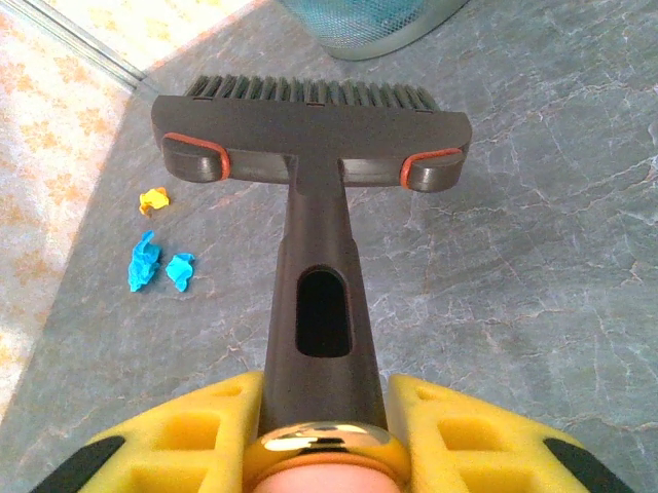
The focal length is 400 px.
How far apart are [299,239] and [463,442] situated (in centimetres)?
6.2

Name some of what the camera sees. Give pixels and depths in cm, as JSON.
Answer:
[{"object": "brush", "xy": [314, 135], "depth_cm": 16.2}]

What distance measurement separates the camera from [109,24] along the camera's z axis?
68.7 cm

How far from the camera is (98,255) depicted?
582 mm

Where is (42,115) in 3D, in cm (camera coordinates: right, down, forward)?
(-49.5, -21.8, 67.8)

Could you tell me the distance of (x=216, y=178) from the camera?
0.512 feet

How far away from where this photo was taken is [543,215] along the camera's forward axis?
0.745 ft

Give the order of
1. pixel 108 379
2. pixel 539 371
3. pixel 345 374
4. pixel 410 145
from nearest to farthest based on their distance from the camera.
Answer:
pixel 345 374, pixel 410 145, pixel 539 371, pixel 108 379

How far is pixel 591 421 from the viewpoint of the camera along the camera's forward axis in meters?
0.182

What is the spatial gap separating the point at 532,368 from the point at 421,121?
13.6cm

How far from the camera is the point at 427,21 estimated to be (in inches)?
12.86

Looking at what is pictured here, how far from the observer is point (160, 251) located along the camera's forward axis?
0.474m

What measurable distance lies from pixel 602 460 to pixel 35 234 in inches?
31.05

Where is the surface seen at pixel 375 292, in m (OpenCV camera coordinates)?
(0.029, 0.034, 0.276)

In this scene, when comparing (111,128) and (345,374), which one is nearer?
(345,374)

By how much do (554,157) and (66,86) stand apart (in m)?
0.803

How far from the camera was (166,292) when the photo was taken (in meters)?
0.434

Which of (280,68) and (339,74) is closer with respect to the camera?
(339,74)
